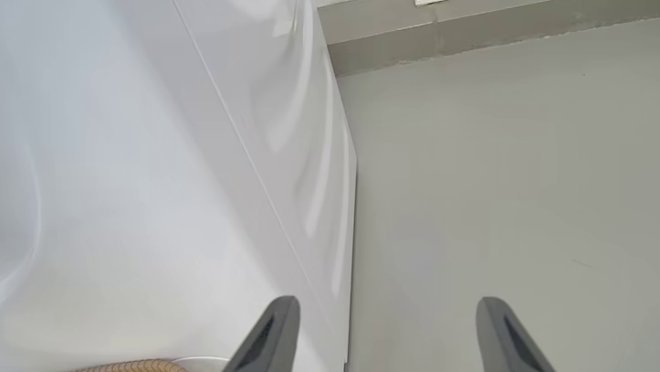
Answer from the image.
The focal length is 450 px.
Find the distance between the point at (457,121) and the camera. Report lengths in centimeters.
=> 84.3 cm.
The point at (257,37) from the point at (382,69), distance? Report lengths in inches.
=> They're about 28.9 in apart.
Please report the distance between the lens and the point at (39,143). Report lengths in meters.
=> Estimated at 0.263 m.
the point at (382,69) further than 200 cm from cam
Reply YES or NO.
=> NO
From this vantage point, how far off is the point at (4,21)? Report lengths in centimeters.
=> It's roughly 22.4 cm from the lens.
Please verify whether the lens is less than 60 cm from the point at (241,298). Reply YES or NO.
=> YES
